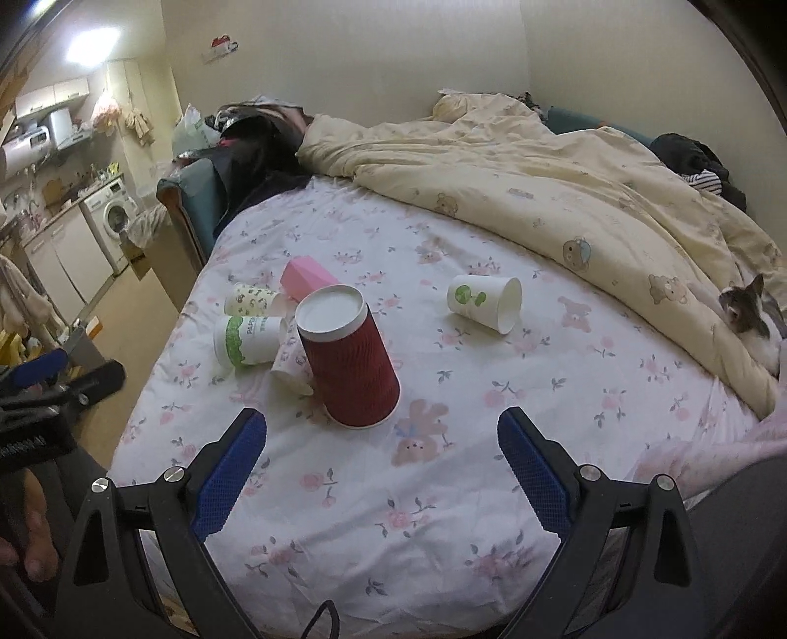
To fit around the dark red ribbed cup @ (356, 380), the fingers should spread 6.4cm.
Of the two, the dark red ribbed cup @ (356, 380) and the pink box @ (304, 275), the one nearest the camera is the dark red ribbed cup.
